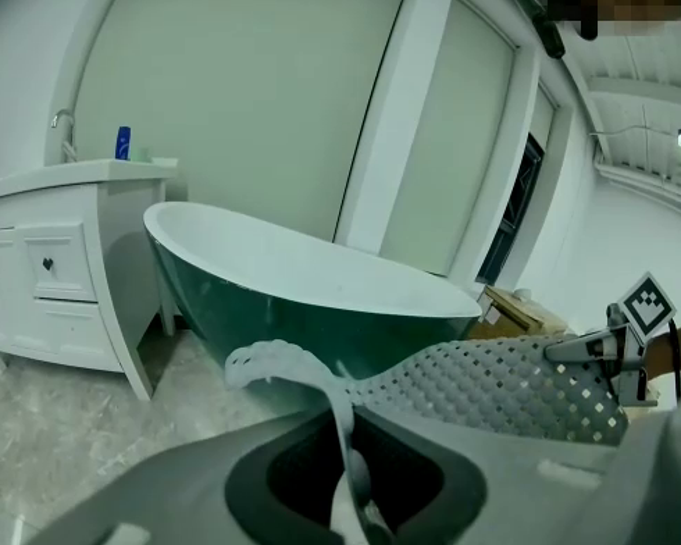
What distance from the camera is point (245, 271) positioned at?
77.9 centimetres

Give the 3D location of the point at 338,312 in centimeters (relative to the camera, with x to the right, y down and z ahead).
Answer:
(-0.4, 6.6, 34.6)

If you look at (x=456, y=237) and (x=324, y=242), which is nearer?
(x=324, y=242)

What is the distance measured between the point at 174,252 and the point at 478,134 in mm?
1776

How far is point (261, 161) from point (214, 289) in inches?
34.75

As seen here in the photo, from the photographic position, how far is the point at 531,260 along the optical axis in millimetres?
1689

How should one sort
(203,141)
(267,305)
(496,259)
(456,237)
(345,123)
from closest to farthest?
1. (267,305)
2. (203,141)
3. (345,123)
4. (456,237)
5. (496,259)

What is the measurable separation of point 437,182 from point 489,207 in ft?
1.539

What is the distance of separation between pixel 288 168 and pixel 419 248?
3.117ft

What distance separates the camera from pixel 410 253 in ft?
4.550

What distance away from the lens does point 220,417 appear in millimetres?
583

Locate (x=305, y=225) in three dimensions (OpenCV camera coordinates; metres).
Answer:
(-0.191, -0.255, 1.132)

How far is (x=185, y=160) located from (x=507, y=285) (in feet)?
8.985

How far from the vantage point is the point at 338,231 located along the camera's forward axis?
3.851 ft

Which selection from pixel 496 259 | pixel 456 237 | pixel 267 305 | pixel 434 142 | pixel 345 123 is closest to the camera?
pixel 267 305

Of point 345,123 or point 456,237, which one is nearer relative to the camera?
point 345,123

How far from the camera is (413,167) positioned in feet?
3.802

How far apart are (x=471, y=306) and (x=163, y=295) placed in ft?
4.695

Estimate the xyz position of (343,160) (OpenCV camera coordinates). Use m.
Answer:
(0.016, -0.594, 1.064)

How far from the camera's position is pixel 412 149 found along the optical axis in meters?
1.113

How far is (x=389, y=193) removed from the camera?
103.7 centimetres

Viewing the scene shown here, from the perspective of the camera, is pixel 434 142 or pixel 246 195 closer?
pixel 246 195

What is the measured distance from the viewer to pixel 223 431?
539 mm
